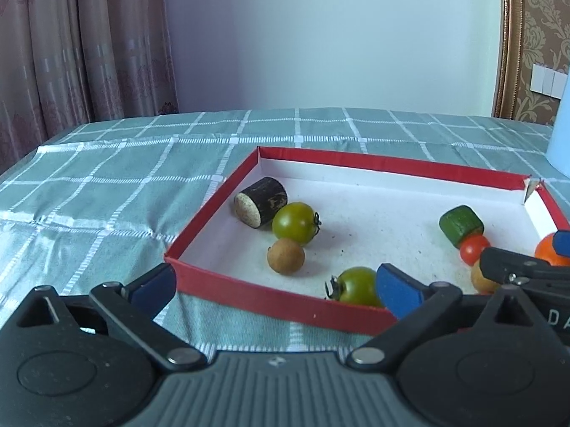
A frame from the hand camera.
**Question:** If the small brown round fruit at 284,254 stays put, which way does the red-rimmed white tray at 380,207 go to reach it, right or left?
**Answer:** left

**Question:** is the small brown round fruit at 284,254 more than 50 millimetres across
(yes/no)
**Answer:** no

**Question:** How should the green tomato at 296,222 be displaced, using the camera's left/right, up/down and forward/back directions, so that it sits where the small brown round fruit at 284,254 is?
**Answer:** 9 millimetres left; 20 millimetres down; 23 millimetres back

